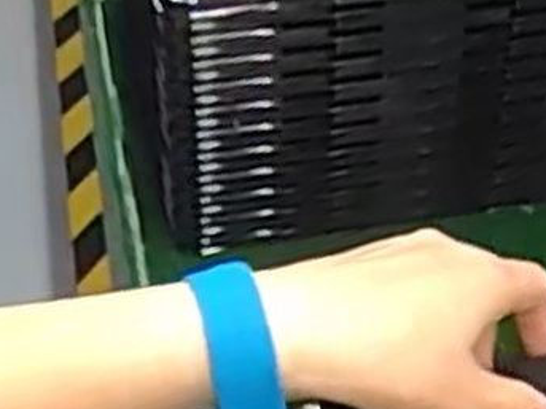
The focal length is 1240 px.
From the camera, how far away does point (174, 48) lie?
1.465 feet

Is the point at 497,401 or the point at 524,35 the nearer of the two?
the point at 497,401

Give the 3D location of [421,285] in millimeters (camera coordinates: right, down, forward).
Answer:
(46, 25, 382)

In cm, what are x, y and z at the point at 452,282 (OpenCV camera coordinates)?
(5.7, 2.5, 39.0)

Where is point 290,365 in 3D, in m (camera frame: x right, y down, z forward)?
(0.005, 0.045, 0.356)

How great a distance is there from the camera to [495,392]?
392 mm

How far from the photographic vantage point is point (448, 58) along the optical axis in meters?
0.469

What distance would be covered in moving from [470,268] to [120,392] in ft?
0.386

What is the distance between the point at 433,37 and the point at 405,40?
0.011m

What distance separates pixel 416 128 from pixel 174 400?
0.167 meters

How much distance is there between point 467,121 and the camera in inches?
19.30

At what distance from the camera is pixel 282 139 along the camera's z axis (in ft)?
1.564

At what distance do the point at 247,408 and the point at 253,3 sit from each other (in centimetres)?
14.9

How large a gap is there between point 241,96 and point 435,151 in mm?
87

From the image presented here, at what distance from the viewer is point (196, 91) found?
17.93 inches

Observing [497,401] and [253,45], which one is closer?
[497,401]

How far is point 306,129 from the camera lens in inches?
18.72

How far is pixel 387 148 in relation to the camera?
491mm

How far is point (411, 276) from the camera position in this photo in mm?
387
